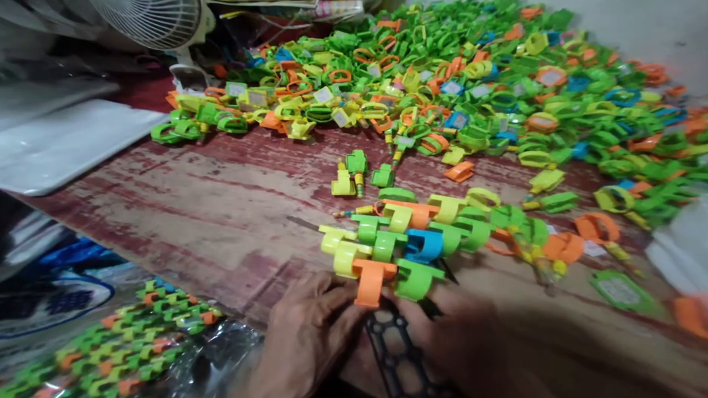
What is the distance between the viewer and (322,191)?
14.98 inches

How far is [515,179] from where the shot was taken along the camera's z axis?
448 mm

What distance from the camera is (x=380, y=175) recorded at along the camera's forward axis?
383mm

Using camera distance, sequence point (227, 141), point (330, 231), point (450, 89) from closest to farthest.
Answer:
1. point (330, 231)
2. point (227, 141)
3. point (450, 89)

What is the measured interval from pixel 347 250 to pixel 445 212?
0.105 m

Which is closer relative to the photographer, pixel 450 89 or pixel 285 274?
pixel 285 274

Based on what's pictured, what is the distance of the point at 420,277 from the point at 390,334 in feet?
0.425

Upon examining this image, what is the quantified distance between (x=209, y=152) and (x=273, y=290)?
1.085 feet

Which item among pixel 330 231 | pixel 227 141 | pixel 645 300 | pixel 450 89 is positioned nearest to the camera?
pixel 330 231

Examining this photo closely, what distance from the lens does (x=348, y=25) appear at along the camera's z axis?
645 millimetres

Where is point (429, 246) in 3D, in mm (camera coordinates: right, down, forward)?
(62, 51, 199)

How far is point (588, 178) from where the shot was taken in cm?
47.7

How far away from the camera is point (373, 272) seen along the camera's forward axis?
6.89 inches

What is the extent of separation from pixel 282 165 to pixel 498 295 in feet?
1.287

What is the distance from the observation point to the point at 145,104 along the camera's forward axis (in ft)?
1.716

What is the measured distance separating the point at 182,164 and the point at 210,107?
0.152m

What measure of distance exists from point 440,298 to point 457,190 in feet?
0.873

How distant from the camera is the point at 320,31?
0.690 m

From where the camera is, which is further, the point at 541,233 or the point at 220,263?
the point at 541,233

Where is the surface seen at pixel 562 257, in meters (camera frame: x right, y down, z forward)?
(0.265, 0.098, 0.310)

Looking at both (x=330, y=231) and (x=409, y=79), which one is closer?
(x=330, y=231)

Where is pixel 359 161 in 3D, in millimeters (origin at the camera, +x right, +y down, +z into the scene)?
(9, -82, 388)

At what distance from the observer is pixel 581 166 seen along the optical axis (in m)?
0.501
